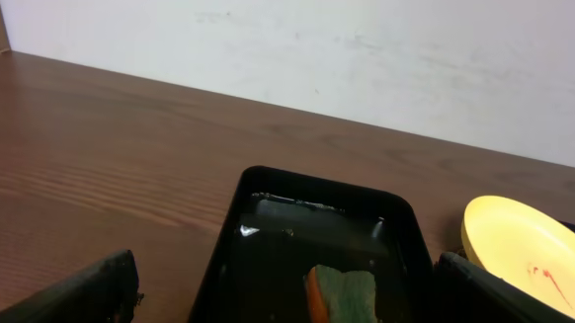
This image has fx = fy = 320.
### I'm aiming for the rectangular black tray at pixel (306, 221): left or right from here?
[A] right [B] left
[A] right

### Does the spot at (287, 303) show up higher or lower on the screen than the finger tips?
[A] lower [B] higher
[A] lower

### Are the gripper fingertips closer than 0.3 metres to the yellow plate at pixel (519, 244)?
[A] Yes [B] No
[B] No

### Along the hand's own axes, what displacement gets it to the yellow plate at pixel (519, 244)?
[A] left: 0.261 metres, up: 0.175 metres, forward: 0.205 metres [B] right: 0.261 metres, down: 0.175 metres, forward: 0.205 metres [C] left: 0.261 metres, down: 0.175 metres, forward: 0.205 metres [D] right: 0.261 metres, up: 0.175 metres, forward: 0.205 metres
[B] right: 0.261 metres, down: 0.175 metres, forward: 0.205 metres

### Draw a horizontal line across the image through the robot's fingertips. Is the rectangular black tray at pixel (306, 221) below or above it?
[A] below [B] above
[B] above

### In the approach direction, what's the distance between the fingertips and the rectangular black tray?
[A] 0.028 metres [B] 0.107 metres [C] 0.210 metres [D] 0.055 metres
[C] 0.210 metres

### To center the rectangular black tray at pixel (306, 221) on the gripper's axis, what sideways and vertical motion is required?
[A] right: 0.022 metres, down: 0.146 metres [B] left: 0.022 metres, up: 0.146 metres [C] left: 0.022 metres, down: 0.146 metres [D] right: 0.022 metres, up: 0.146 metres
[A] right: 0.022 metres, down: 0.146 metres

